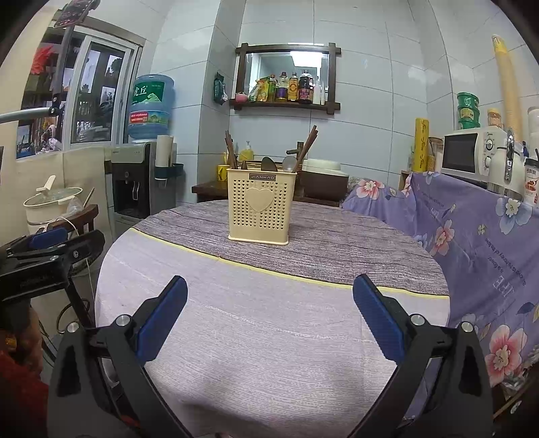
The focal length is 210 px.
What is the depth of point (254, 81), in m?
1.295
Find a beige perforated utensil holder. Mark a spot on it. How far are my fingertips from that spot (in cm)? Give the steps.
Where the fingertips would meet: at (271, 274), depth ~ 12.9 cm
Beige perforated utensil holder: at (261, 196), depth ~ 41.4 cm
Forward = object depth - fingertip depth = 41.4 - 12.9 = 28.5 cm
Right of the fingertips ~ -1.9 cm
Down from the fingertips ~ -7.8 cm
Distance = sqrt(forward**2 + right**2 + down**2) = sqrt(28.5**2 + (-1.9)**2 + (-7.8)**2) = 29.6 cm
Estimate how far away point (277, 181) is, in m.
0.401
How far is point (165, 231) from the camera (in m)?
0.462
